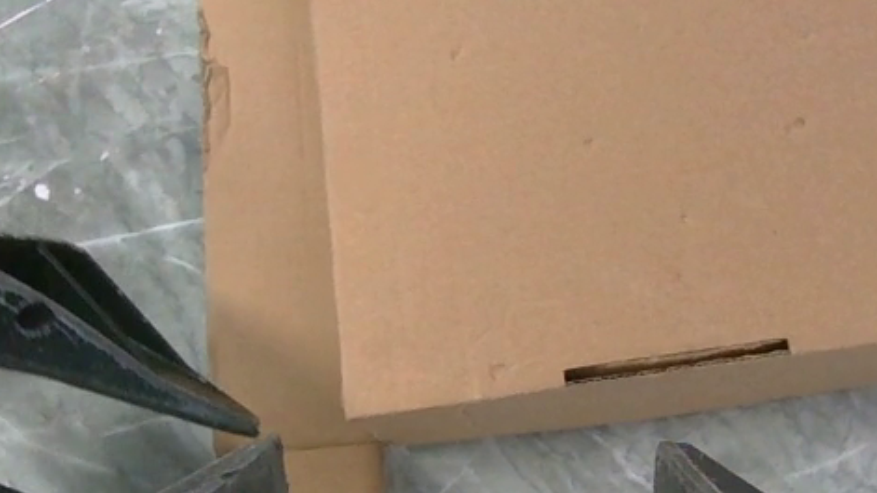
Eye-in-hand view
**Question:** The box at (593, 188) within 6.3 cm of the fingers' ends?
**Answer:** No

